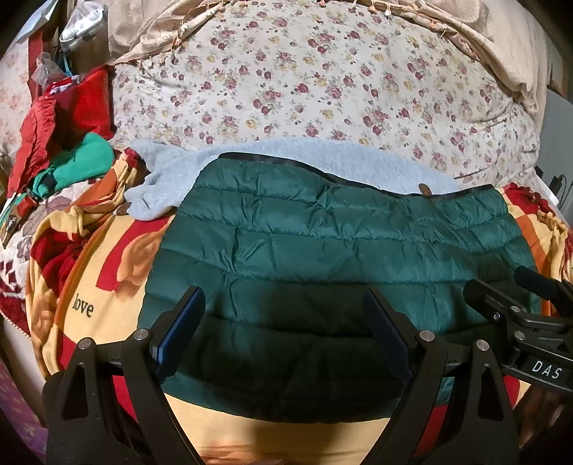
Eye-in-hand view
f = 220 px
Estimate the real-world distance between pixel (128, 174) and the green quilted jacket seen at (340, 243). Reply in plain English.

The estimated distance from the green quilted jacket seen at (340, 243) to pixel (128, 174) is 48.8 centimetres.

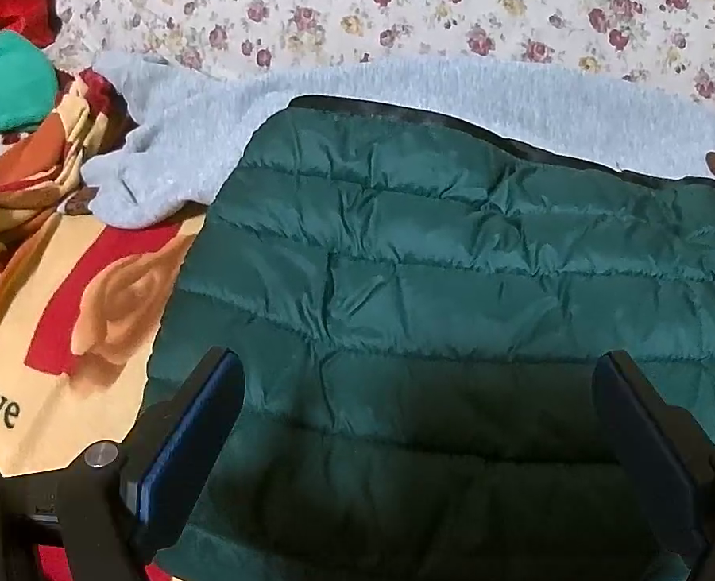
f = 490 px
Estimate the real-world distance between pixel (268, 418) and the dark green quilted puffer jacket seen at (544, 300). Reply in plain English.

The estimated distance from the dark green quilted puffer jacket seen at (544, 300) to pixel (268, 418) is 11.1 centimetres.

